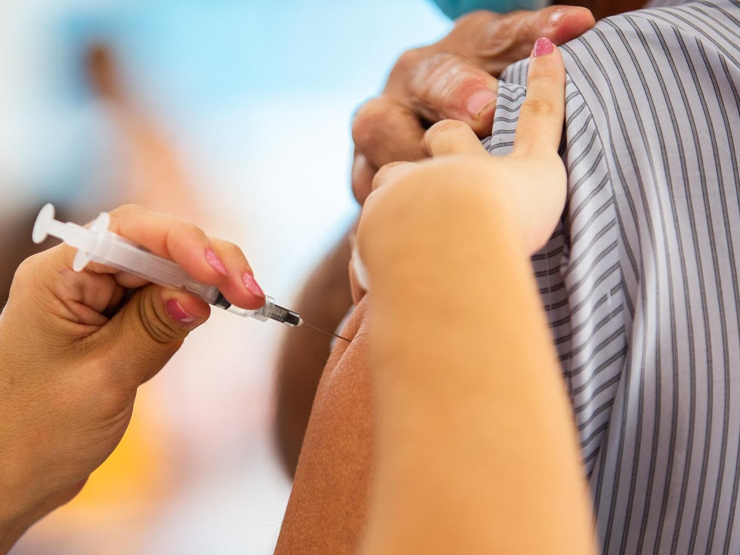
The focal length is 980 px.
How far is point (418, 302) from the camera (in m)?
0.239
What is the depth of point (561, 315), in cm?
33.5
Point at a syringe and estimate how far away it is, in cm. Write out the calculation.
Pixel: (144, 263)
Opposite edges: (38, 220), (319, 329)
Apparent size = sqrt((319 - 38)^2 + (329 - 220)^2) = 301 px
Actual size ≈ 10.5 cm
Depth = focal length * actual size / apparent size = 980 * 10.5 / 301 = 34.2 cm
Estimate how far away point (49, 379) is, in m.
0.390
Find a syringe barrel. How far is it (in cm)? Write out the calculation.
Pixel: (146, 265)
Opposite edges: (95, 242), (217, 296)
Apparent size = sqrt((217 - 95)^2 + (296 - 242)^2) = 133 px
Actual size ≈ 4.7 cm
Depth = focal length * actual size / apparent size = 980 * 4.7 / 133 = 34.6 cm
